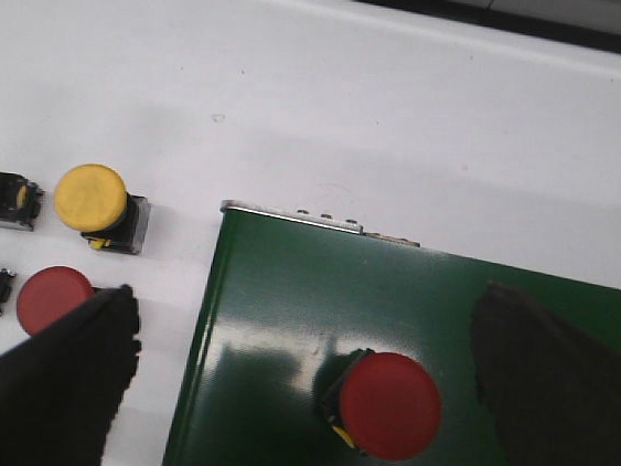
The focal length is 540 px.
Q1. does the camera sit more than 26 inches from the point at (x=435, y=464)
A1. No

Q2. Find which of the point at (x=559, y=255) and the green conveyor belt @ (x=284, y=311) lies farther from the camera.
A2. The point at (x=559, y=255)

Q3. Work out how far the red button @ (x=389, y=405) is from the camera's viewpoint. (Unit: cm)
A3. 21 centimetres

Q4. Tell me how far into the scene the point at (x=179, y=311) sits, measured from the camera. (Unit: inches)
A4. 14 inches

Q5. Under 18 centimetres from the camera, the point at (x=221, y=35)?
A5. No

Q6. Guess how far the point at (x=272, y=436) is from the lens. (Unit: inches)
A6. 11 inches

